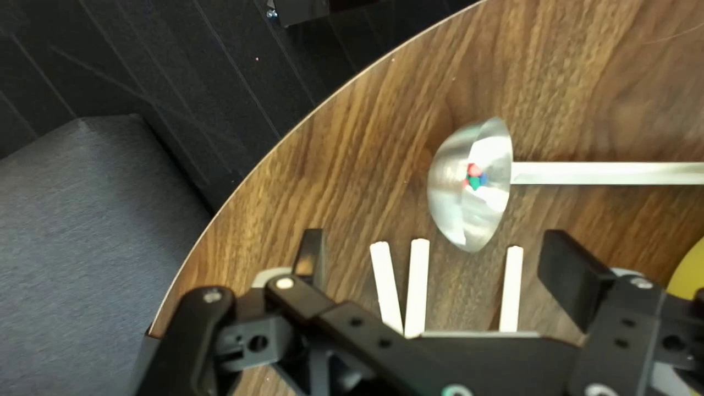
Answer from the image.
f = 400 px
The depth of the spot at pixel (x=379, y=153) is 22 centimeters.
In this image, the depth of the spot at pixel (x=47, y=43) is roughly 108 centimeters.
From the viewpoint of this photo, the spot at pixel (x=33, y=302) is 89 centimeters away.
